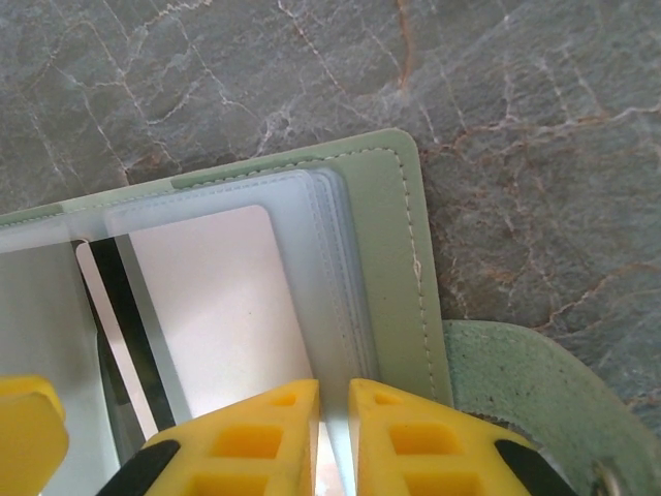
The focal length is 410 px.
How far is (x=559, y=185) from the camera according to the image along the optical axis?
0.244 ft

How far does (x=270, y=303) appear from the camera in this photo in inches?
3.67

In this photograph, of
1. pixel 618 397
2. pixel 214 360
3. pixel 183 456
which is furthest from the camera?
pixel 214 360

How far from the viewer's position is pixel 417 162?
8.0cm

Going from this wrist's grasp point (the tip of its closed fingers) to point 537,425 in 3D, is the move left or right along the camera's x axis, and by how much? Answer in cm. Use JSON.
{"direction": "right", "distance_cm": 4.3}

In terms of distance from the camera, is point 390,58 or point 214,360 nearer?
point 390,58

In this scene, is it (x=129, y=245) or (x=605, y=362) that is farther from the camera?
(x=129, y=245)

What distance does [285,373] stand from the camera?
0.097 m

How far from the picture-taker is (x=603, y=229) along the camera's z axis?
0.074 meters

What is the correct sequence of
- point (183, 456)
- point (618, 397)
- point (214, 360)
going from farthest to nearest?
1. point (214, 360)
2. point (618, 397)
3. point (183, 456)

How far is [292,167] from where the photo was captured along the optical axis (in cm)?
8.8

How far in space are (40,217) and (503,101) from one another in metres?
0.129

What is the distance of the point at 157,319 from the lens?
0.105 meters

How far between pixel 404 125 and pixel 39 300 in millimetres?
122

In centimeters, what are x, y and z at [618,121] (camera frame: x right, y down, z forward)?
(4.9, -2.1, 6.9)

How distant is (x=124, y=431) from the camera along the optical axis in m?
0.122

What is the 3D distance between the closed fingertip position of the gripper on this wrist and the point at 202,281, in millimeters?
42

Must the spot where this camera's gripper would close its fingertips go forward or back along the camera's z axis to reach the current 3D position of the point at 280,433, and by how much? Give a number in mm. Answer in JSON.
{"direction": "back", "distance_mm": 26}

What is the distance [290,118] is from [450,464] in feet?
0.236

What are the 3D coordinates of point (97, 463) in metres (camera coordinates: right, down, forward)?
(-0.076, 0.070, 0.127)

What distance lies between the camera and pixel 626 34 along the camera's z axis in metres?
0.066

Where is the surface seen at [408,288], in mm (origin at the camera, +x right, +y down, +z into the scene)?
(15, 9, 84)

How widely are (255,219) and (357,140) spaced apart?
2.8 centimetres

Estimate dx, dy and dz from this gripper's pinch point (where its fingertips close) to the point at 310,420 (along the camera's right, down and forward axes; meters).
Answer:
(-0.005, -0.003, -0.020)

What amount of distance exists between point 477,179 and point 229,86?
58 millimetres

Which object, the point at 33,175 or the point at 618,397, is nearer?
the point at 618,397

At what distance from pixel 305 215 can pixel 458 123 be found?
3.6 cm
